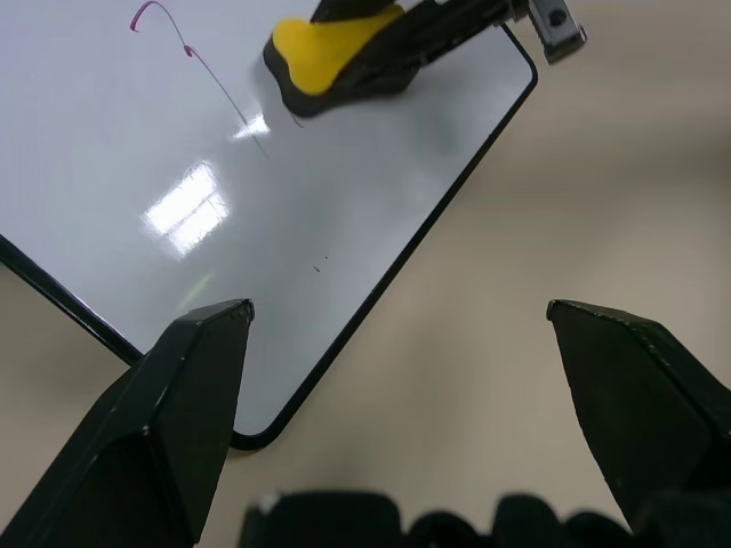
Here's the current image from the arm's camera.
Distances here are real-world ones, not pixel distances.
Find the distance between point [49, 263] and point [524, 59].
278 mm
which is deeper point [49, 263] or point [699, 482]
point [49, 263]
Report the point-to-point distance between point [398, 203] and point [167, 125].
101 mm
